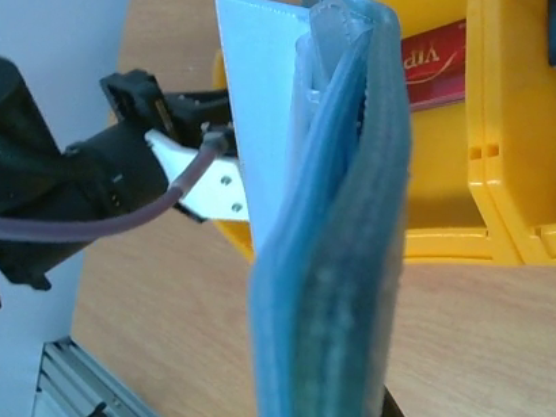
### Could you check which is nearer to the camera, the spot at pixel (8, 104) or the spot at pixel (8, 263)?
the spot at pixel (8, 104)

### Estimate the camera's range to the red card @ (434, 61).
0.363m

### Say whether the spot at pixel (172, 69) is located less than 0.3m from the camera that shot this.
nope

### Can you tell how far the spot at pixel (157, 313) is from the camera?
0.628m

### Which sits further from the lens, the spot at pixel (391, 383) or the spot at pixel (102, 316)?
the spot at pixel (102, 316)

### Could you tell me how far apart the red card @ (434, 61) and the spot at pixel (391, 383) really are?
0.231m

